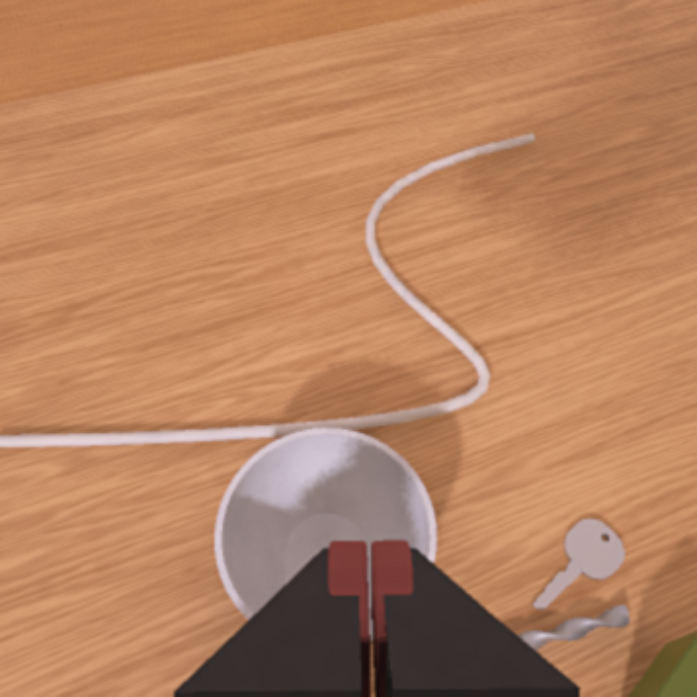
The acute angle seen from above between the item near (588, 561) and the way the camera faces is 49°.
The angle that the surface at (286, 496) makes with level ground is 46°.
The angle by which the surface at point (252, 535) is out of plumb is 40°.
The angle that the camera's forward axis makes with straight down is 32°.
